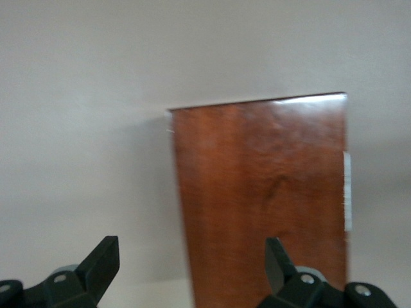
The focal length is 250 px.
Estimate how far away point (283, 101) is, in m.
0.356
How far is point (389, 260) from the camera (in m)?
0.638
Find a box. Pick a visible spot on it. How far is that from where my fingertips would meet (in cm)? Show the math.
Where the fingertips would meet: at (191, 250), depth ≈ 16.4 cm
Box: at (263, 199), depth ≈ 37.6 cm
Ahead = object depth - fingertip depth = 37.6 - 16.4 = 21.2 cm
Right of the fingertips ≈ 9.5 cm
Down from the fingertips ≈ 0.3 cm
Distance = √(ahead² + right² + down²) = √(21.2² + 9.5² + 0.3²) = 23.2 cm
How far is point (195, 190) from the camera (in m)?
0.369
